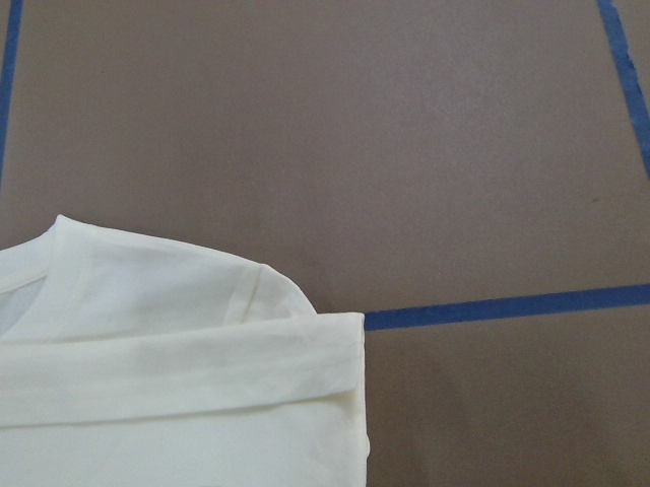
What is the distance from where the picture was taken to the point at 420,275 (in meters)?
0.25

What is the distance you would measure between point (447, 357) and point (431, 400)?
0.075 feet

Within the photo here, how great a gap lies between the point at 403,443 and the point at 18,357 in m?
0.22

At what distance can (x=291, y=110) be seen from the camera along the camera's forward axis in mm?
292

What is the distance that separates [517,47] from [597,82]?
1.97 inches

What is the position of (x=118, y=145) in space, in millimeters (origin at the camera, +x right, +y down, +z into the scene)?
(-134, -62, 302)

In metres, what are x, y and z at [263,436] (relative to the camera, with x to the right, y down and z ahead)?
(-0.032, 0.099, 0.239)

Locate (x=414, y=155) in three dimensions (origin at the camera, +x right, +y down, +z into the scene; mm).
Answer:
(51, -50, 272)

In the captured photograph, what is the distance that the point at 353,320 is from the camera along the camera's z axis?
9.48 inches

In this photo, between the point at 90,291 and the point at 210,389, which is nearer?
the point at 210,389

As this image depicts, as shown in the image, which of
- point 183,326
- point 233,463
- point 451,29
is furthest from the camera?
point 451,29

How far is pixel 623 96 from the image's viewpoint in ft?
0.86

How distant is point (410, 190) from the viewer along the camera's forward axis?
266 millimetres

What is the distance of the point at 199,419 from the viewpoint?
0.25m

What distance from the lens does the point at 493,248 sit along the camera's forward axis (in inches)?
9.88

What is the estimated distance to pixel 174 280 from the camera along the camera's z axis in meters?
0.27

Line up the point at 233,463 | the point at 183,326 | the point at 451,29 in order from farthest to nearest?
the point at 451,29 → the point at 183,326 → the point at 233,463

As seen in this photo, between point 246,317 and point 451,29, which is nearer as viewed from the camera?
point 246,317

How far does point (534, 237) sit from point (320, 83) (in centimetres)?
15.6

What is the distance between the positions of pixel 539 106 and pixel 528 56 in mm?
34

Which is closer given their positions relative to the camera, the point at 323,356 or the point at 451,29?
the point at 323,356

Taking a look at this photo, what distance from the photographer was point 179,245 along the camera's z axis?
275 millimetres

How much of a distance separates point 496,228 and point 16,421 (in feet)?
0.93
